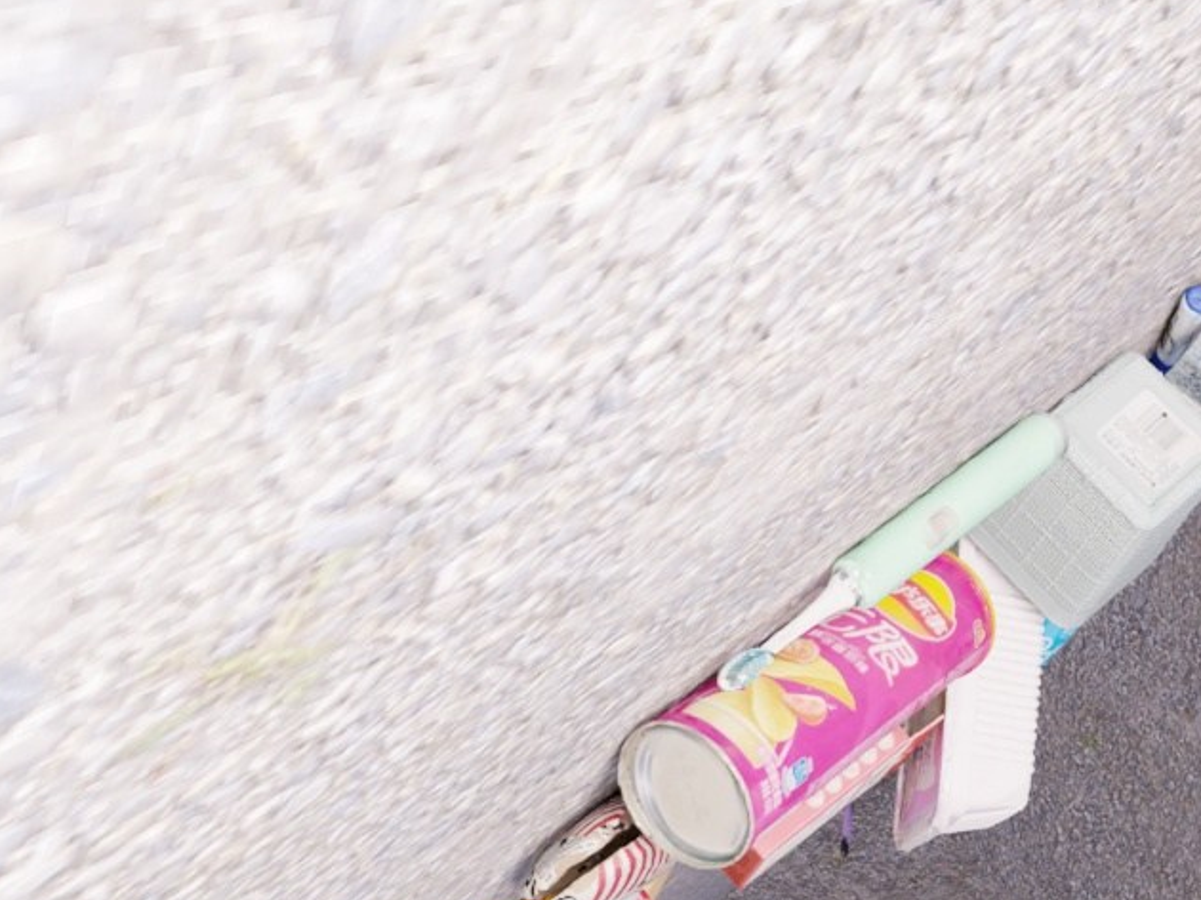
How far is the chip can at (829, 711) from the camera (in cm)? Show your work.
Edge pixels: (641, 832), (970, 570)
Physical span across the view: about 19.2 cm
Span in the image = sqrt((970 - 641)^2 + (832 - 570)^2) = 421 px
Focal length: about 1750 px
Depth = focal length * physical span / span in the image = 1750 * 19.2 / 421 = 79.8 cm
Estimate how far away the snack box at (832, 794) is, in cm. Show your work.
Edge pixels: (730, 879), (941, 710)
Physical span across the view: about 14.9 cm
Span in the image = sqrt((941 - 730)^2 + (879 - 710)^2) = 270 px
Depth = focal length * physical span / span in the image = 1750 * 14.9 / 270 = 96.6 cm
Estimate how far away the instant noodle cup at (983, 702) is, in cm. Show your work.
Edge pixels: (984, 555), (904, 851)
Physical span across the view: about 17.7 cm
Span in the image = sqrt((984 - 904)^2 + (851 - 555)^2) = 307 px
Depth = focal length * physical span / span in the image = 1750 * 17.7 / 307 = 100.9 cm
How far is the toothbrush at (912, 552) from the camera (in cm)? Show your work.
Edge pixels: (718, 687), (1060, 427)
Physical span across the view: about 18.8 cm
Span in the image = sqrt((1060 - 718)^2 + (687 - 427)^2) = 430 px
Depth = focal length * physical span / span in the image = 1750 * 18.8 / 430 = 76.5 cm
